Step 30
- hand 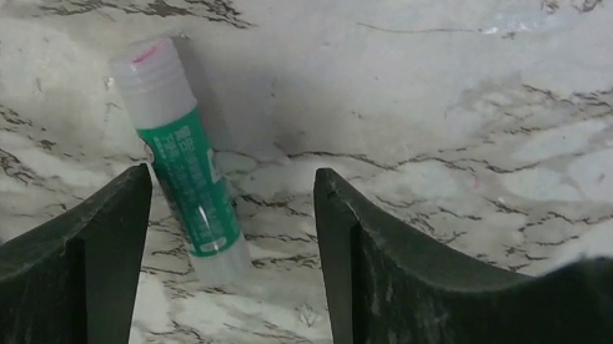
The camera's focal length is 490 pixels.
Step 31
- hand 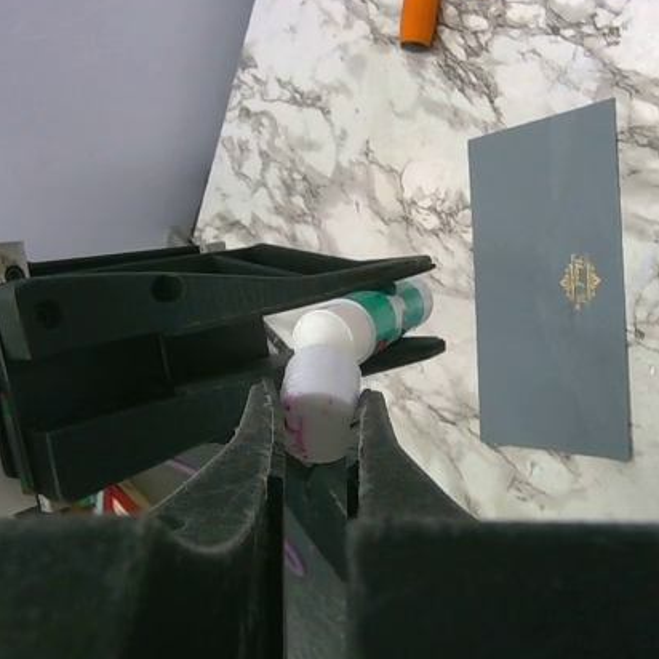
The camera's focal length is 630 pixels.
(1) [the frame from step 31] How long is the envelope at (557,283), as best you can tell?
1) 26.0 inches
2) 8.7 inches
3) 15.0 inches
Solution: 2)
